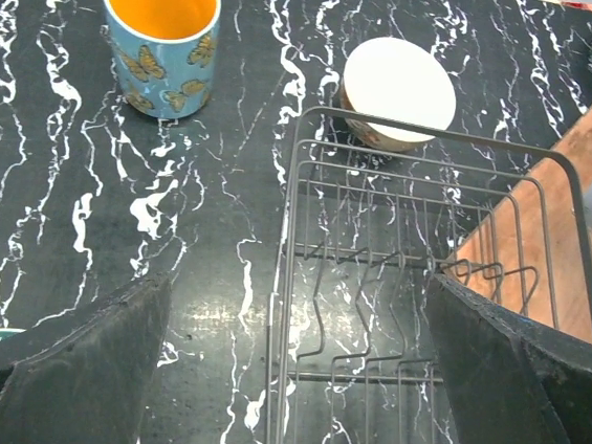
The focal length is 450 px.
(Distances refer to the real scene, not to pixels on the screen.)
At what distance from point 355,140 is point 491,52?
24.1 centimetres

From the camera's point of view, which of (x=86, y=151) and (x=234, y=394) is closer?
(x=234, y=394)

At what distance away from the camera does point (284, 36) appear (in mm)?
497

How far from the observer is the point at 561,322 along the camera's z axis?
1.473 ft

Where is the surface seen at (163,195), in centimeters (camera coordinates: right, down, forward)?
(-11.8, -2.4, 41.0)

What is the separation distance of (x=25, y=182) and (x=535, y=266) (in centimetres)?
49.1

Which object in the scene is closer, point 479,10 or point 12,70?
point 12,70

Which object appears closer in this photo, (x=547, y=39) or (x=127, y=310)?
(x=127, y=310)

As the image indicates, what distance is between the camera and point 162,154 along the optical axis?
42.1cm

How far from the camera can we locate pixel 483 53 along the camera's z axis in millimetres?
561

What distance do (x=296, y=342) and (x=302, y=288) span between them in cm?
4.9

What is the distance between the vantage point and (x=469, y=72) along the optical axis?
0.545 m

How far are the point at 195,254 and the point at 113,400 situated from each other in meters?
0.297

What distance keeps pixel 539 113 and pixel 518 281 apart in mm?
229

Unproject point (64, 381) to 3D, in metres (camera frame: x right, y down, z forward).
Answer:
(-0.044, 0.030, 0.085)

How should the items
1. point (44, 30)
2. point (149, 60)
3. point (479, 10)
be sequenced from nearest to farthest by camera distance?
point (149, 60) < point (44, 30) < point (479, 10)

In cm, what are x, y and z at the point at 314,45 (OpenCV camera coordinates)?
(2.1, -19.5, 50.3)

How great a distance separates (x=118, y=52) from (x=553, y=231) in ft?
1.509

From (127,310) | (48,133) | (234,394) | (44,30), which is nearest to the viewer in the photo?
(127,310)

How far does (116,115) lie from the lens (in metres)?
0.423

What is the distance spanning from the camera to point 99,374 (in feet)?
0.323

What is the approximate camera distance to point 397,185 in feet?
1.546

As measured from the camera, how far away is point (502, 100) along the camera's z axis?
544 millimetres
